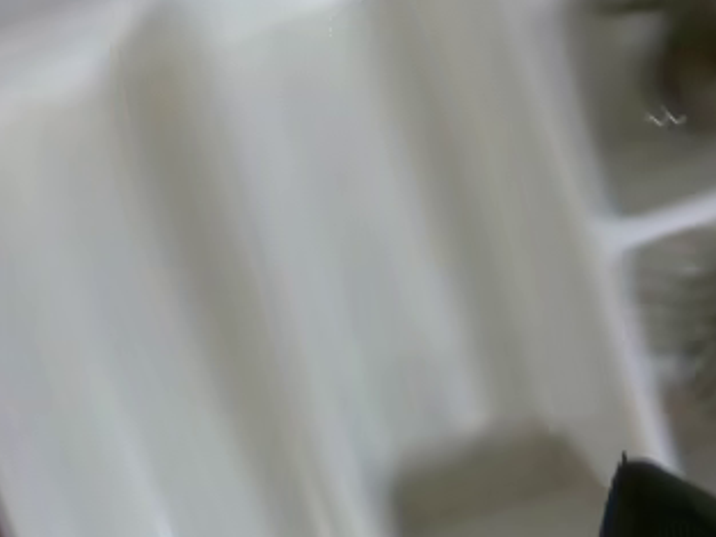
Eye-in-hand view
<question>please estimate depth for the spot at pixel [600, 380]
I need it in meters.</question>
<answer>I'd say 0.217 meters.</answer>
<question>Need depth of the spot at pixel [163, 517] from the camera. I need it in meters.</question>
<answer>I'd say 0.250 meters.</answer>
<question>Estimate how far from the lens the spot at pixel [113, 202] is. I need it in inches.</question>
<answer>9.2 inches from the camera.</answer>
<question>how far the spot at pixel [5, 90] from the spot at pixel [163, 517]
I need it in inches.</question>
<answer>5.9 inches or so.</answer>
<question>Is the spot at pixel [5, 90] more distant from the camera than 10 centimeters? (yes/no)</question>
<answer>yes</answer>
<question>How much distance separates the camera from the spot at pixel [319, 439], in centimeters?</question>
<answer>It's 25.0 centimeters away.</answer>
